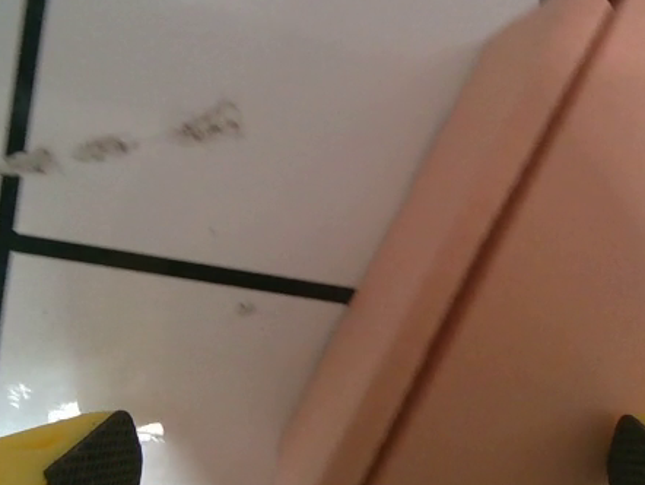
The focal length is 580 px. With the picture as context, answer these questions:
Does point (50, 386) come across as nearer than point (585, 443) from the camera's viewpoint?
No

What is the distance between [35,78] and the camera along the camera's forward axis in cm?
11.2

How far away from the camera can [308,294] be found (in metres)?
0.125

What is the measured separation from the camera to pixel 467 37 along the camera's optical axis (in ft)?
0.393

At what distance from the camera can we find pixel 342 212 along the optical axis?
12.3 cm

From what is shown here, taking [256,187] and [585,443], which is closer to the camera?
[585,443]

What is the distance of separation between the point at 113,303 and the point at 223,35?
0.058 metres

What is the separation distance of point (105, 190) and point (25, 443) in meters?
0.051

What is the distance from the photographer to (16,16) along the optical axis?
110 mm

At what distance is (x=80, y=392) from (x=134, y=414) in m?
0.012

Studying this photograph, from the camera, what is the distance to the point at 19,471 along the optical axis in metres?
0.074

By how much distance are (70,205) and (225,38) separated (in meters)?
0.045

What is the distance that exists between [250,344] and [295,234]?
0.083 feet

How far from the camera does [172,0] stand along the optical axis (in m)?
0.113

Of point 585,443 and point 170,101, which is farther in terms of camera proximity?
point 170,101

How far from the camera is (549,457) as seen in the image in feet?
0.300

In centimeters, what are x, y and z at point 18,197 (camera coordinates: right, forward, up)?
(-5.9, 11.6, 0.9)

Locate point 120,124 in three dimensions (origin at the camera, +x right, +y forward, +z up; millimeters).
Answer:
(-39, 115, 23)

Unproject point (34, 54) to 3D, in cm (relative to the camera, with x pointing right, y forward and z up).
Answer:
(-5.4, 11.2, 3.5)

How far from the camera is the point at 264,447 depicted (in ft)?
0.425
